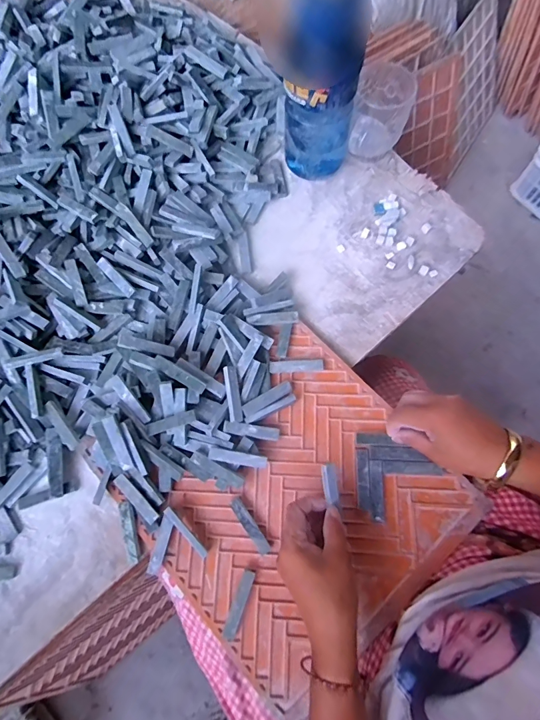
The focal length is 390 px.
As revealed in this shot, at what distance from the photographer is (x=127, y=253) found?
49.5 cm

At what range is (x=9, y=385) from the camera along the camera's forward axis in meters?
0.44

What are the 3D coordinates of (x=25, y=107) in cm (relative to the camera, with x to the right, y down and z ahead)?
(-30.2, -31.3, 48.5)

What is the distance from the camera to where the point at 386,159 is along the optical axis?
1.805 ft

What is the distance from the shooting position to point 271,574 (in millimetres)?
407

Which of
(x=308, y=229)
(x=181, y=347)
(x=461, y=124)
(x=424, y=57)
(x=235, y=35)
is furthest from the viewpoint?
(x=461, y=124)

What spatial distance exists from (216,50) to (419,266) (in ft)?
1.34

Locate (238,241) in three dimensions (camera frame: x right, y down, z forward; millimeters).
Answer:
(-42, -156, 515)

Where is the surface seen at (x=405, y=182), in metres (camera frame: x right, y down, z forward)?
(0.187, -0.247, 0.544)

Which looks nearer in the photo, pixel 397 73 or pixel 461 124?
pixel 397 73

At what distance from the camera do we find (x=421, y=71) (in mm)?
810

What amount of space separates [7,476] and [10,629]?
0.15 meters

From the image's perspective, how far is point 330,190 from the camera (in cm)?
54.3

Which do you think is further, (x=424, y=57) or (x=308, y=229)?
(x=424, y=57)

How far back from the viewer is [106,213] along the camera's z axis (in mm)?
504

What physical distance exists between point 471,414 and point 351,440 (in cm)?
12.9

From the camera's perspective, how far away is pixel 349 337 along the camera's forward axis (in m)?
0.48

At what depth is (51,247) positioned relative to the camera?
498 millimetres

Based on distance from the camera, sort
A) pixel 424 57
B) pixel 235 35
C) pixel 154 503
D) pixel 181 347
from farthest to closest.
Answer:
pixel 424 57
pixel 235 35
pixel 181 347
pixel 154 503

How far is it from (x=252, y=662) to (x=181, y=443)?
22.4 cm

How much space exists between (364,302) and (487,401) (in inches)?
22.96

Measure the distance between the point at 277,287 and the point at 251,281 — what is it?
39 mm

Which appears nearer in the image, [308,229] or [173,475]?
[173,475]
